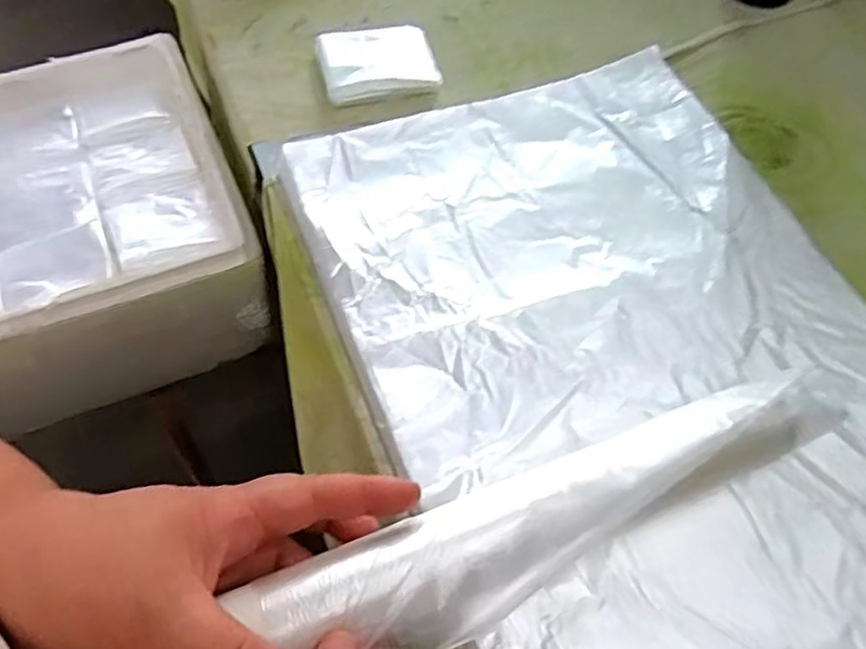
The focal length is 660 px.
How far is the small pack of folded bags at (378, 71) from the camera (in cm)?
50.7
